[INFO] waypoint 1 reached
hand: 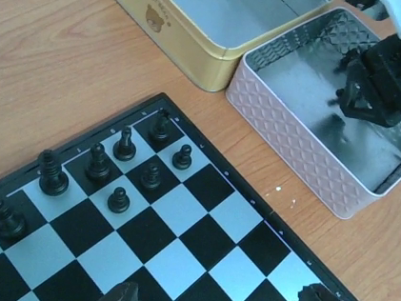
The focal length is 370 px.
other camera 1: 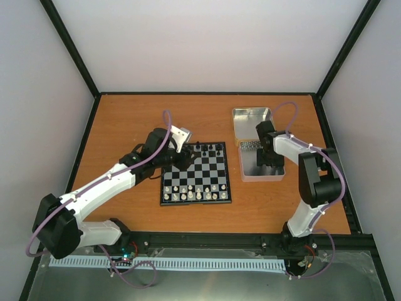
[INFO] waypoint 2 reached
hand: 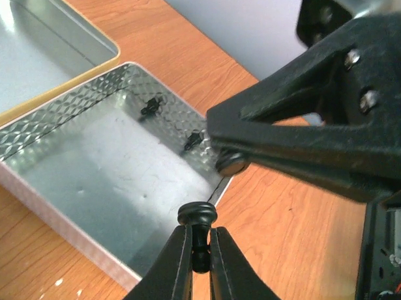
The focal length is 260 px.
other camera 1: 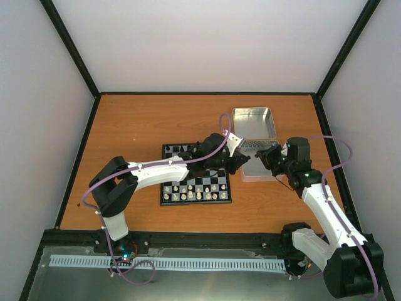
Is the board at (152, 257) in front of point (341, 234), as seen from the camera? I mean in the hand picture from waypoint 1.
Yep.
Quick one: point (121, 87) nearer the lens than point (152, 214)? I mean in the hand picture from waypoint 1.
Nope.
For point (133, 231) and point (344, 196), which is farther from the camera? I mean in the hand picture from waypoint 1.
Point (344, 196).
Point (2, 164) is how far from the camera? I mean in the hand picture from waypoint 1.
Roughly 284 mm.
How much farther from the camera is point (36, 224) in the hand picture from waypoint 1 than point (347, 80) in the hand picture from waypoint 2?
146 mm.
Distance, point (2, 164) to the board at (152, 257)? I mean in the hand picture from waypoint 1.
Roughly 135 mm.
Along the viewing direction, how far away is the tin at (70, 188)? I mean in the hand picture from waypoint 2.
Roughly 232 mm.
